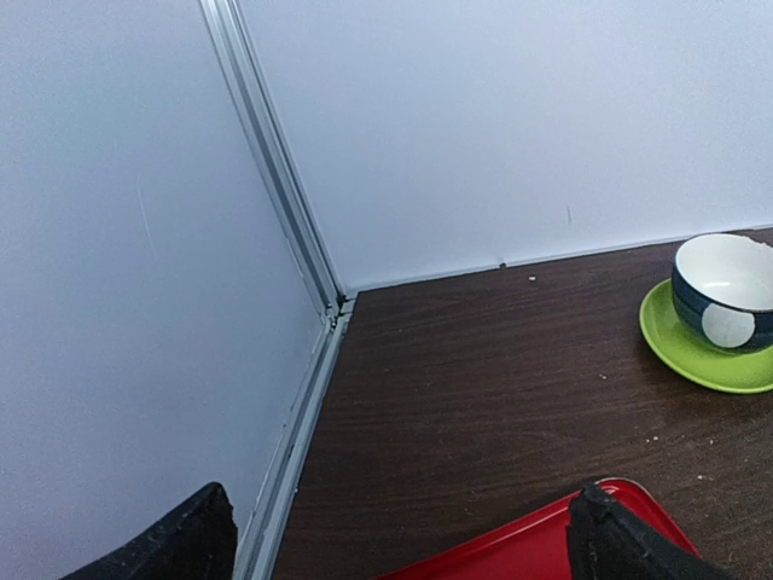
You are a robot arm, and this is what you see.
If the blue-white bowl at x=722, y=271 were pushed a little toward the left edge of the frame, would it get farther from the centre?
No.
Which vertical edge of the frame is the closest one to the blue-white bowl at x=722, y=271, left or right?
Right.
